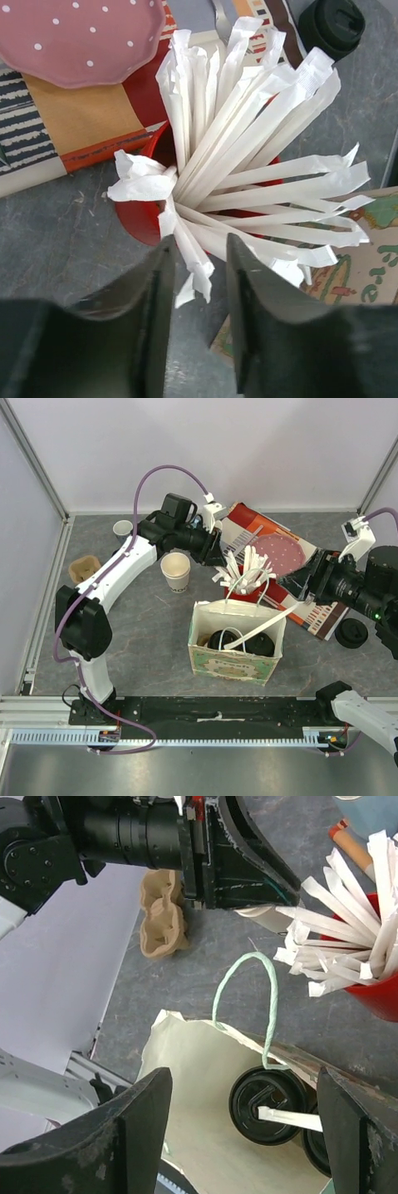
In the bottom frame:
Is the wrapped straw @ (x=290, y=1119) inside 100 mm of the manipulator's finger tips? no
